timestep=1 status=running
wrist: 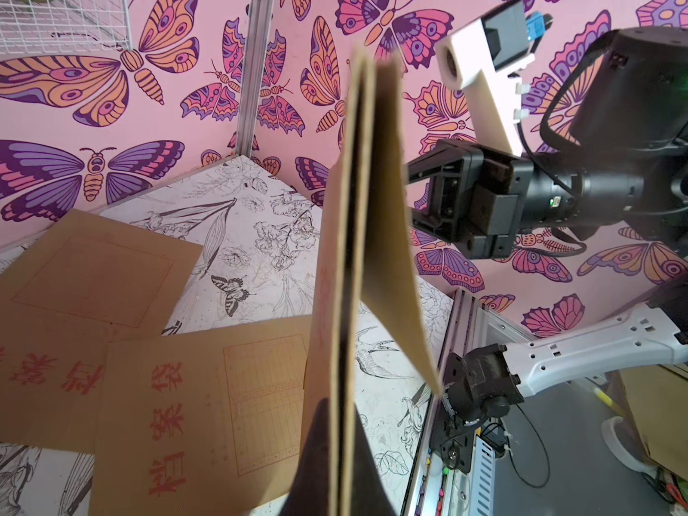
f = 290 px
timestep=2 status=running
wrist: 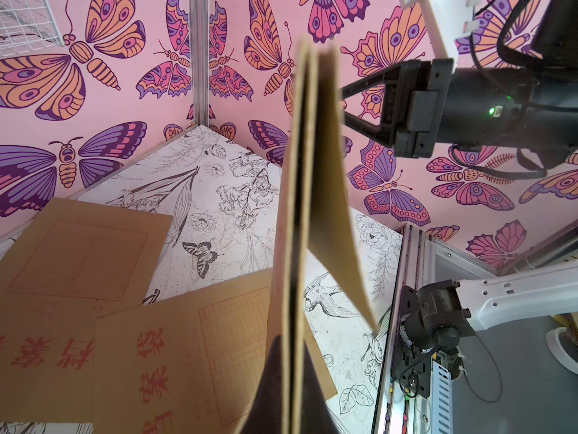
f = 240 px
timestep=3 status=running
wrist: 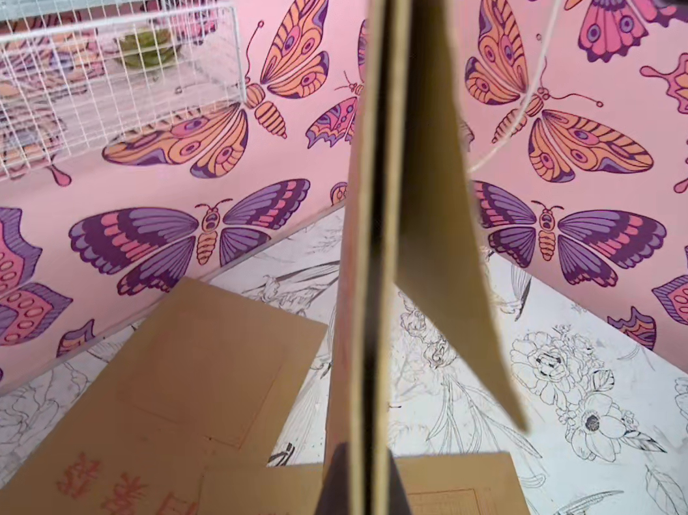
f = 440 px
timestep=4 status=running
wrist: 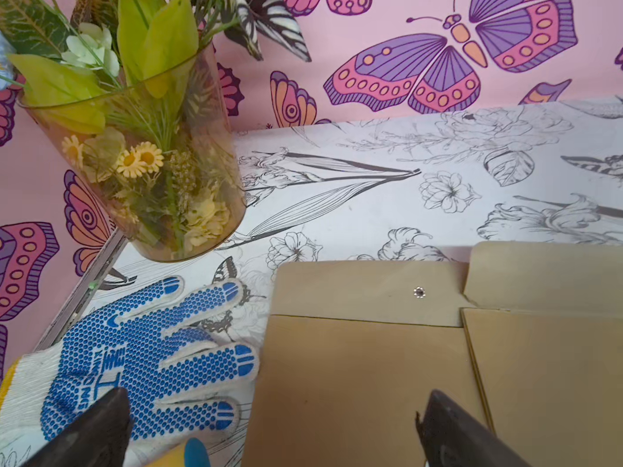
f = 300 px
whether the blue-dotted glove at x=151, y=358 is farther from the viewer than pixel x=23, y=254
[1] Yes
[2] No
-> [2] No
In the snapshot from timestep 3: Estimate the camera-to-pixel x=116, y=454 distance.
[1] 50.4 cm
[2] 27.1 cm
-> [1] 50.4 cm
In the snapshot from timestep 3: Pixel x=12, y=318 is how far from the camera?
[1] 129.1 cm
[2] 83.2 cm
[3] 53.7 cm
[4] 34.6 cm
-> [3] 53.7 cm
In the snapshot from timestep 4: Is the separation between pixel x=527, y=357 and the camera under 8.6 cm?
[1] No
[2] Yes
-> [1] No
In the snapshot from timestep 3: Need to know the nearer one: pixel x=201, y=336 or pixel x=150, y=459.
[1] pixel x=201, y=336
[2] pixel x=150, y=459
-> [2] pixel x=150, y=459
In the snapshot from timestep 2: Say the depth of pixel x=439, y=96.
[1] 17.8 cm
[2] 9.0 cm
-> [1] 17.8 cm
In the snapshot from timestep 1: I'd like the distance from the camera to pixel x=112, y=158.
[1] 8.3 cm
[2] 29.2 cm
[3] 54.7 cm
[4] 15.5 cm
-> [3] 54.7 cm
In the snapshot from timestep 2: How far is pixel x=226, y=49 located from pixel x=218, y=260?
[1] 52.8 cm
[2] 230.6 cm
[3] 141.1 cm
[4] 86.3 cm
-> [1] 52.8 cm
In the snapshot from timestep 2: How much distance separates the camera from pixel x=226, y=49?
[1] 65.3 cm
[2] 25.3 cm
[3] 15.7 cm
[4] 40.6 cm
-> [1] 65.3 cm
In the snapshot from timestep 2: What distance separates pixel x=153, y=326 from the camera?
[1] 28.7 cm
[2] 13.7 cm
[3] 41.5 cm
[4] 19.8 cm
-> [3] 41.5 cm
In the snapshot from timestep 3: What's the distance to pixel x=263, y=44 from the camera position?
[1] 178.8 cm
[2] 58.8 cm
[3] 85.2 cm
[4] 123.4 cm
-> [2] 58.8 cm
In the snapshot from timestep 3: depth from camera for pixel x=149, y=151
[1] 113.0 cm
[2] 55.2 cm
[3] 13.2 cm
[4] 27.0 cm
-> [2] 55.2 cm
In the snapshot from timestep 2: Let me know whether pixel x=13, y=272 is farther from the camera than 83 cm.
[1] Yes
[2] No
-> [2] No
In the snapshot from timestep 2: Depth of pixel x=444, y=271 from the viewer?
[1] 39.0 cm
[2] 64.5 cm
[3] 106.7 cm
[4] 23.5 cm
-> [2] 64.5 cm
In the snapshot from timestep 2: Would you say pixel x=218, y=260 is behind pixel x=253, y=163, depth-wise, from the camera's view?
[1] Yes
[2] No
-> [2] No
